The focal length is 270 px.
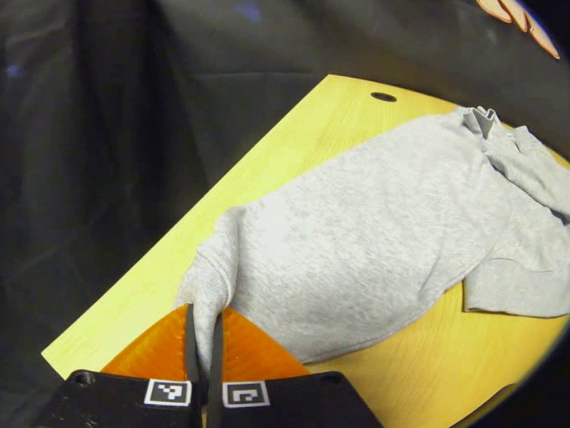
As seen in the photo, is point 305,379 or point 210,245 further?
point 210,245

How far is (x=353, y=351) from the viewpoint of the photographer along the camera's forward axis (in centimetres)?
13.1

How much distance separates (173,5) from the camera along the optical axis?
1.320 feet

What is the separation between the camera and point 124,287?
0.147m

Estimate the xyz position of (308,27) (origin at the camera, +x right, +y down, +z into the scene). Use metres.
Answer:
(0.094, -0.467, 0.464)

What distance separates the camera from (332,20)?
1.438 ft

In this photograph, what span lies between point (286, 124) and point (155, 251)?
25.8cm

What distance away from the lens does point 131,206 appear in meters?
0.473

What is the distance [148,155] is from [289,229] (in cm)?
45.3

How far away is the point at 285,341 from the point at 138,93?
528mm

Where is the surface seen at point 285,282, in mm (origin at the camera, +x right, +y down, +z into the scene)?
(2, 47, 158)

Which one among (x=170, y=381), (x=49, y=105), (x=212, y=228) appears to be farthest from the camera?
(x=49, y=105)

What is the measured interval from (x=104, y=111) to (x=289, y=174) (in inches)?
13.72

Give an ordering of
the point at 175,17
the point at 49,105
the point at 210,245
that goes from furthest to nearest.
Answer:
the point at 175,17 → the point at 49,105 → the point at 210,245

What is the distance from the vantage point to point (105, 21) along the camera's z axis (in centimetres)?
25.5

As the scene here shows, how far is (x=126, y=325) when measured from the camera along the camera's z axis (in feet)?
0.419

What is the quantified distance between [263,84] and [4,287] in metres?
0.759

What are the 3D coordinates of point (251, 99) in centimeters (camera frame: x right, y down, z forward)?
(-7.0, -33.1, 62.0)

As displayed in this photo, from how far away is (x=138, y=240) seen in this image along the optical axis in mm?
517

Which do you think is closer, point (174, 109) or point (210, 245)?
point (210, 245)

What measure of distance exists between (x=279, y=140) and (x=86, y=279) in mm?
456

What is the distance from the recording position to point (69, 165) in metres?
0.302
